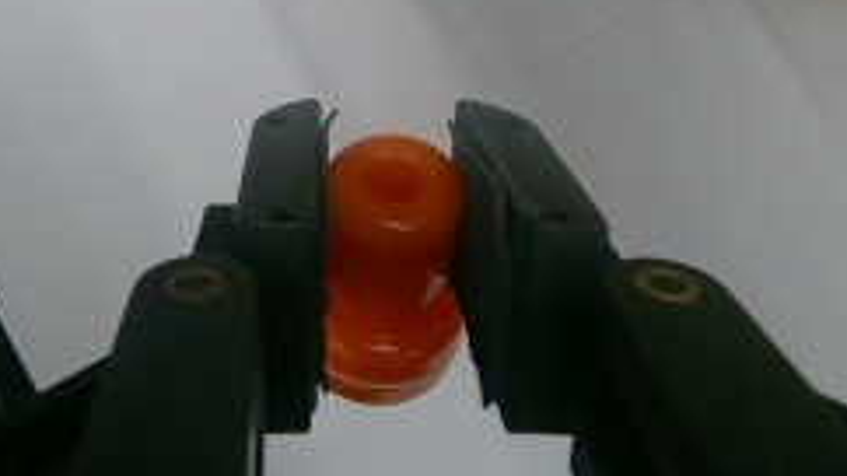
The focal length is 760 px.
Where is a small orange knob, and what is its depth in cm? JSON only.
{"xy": [393, 260], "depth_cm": 9.4}
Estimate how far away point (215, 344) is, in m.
0.064
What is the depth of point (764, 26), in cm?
27.2
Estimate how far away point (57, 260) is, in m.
0.290
